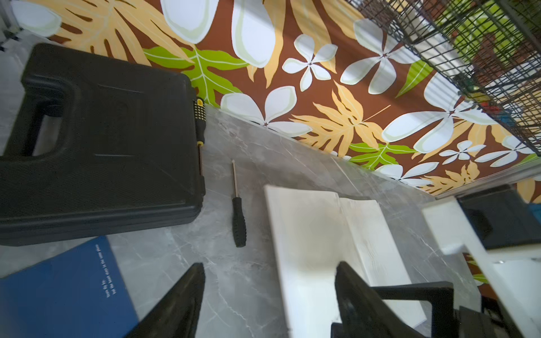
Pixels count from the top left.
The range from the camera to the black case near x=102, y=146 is 215 mm.
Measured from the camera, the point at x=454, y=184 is 648 mm away.
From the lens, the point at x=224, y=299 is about 257 mm away.
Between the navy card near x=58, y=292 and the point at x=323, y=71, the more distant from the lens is the point at x=323, y=71.
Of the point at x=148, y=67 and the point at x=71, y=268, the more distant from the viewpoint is the point at x=148, y=67.
